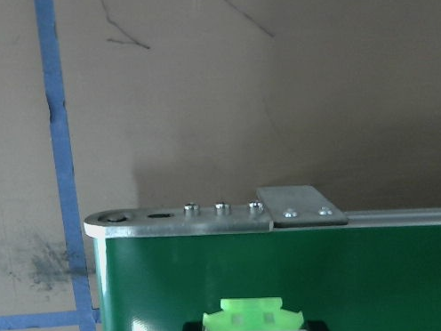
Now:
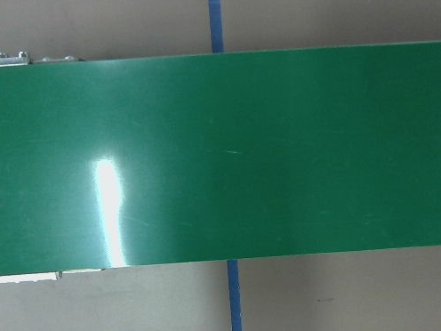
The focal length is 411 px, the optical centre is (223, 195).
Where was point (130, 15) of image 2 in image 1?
[358, 115]
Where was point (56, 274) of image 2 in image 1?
out of view
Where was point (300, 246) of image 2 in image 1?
out of view
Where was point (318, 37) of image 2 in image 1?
out of view
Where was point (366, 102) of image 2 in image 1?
out of view
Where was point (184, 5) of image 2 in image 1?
[436, 103]
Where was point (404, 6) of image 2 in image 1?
out of view
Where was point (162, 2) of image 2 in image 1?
[406, 98]
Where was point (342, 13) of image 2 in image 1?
out of view
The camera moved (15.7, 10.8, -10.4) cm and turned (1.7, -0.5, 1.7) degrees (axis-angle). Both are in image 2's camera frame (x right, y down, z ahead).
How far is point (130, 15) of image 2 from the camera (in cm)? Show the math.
In image 1: (358, 115)
Lens distortion: small
Without the rotation = (358, 115) rotated by (-1.7, 0.5, -1.7) degrees = (359, 123)
Disparity in x = 359 − 130 = 229 px
Pixels from centre = 359 − 223 = 136 px
Depth = (focal length × move right − pixels from centre × move ahead) ÷ disparity = (411 × 15.7 − 136 × (-10.4)) ÷ 229 = (6452.7 − (-1414.4)) ÷ 229 = 7867.1 ÷ 229 = 34.4 cm
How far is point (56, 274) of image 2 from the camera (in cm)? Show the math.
In image 1: out of view, so can't triangulate
Depth by eye ≈ 31.4 cm
